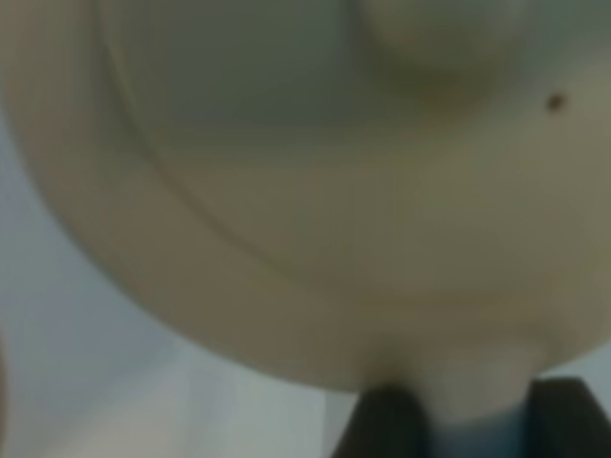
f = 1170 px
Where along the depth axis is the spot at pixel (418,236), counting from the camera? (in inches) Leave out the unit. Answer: 5.7
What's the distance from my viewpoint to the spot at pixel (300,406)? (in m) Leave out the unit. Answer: 0.358
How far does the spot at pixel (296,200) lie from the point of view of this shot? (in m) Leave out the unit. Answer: 0.144
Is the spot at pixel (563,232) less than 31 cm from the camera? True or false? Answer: True.
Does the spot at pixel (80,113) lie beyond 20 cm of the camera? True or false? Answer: False.
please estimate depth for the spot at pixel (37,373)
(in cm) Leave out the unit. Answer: 26.3
